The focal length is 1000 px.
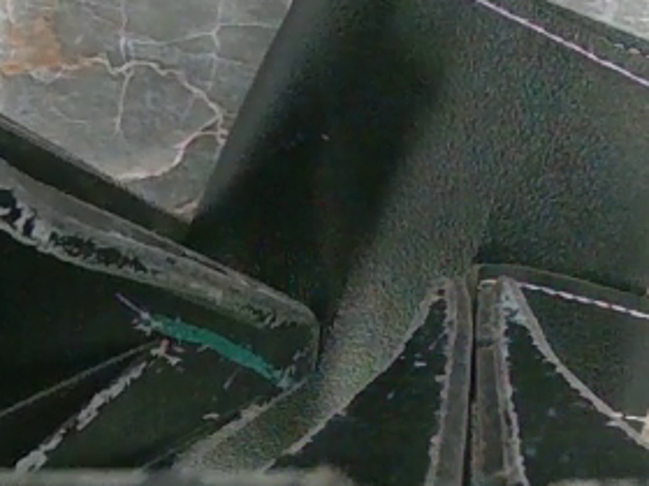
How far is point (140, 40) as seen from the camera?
18.5cm

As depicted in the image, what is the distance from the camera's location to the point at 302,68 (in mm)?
166

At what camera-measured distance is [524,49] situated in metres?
0.15

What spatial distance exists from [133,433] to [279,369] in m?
0.03

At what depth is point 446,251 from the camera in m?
0.16

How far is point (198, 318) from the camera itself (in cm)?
13.7

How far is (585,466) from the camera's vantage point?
0.260 feet

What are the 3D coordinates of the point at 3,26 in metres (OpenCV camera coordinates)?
(-0.057, -0.040, 0.191)

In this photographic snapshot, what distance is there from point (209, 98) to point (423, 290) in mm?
53

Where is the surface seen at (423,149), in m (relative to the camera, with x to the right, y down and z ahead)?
(0.016, -0.015, 0.160)

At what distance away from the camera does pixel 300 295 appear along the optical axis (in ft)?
0.56

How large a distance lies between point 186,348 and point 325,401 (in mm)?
39

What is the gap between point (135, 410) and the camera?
134mm

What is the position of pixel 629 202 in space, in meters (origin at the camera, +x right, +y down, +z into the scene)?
(0.048, -0.006, 0.151)

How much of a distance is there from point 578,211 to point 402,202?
0.03 metres

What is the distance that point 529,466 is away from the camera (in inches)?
3.12
